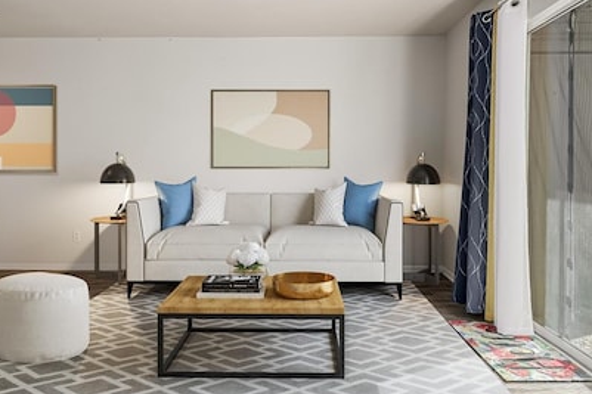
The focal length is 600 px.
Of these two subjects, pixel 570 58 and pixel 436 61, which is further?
pixel 436 61

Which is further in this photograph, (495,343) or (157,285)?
(157,285)

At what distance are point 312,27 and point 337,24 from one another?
26cm

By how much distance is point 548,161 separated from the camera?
369cm

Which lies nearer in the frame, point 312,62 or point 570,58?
point 570,58

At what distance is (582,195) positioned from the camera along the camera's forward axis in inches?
130

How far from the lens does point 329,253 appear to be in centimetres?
490

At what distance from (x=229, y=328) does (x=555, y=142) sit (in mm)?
2317

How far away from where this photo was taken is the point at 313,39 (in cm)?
599

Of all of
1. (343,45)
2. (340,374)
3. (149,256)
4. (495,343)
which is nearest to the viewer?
(340,374)

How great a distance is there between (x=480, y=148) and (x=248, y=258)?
6.34 ft

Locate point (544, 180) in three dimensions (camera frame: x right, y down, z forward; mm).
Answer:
(1546, -103, 3746)

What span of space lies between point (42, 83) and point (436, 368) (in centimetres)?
482

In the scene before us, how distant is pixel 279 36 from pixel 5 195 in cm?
324

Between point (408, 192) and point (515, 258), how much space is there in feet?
7.77

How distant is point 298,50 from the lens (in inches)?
236

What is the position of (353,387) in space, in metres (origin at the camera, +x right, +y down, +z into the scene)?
(0.28, 0.94, 3.02)

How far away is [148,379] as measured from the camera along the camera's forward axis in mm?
3108

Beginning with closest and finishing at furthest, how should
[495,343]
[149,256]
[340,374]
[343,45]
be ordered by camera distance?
[340,374] → [495,343] → [149,256] → [343,45]

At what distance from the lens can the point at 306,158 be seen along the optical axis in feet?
19.9

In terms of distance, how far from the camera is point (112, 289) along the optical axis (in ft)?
17.3

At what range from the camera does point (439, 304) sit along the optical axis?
4.77 meters

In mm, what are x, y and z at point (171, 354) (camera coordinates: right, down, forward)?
(-672, 854, 3308)
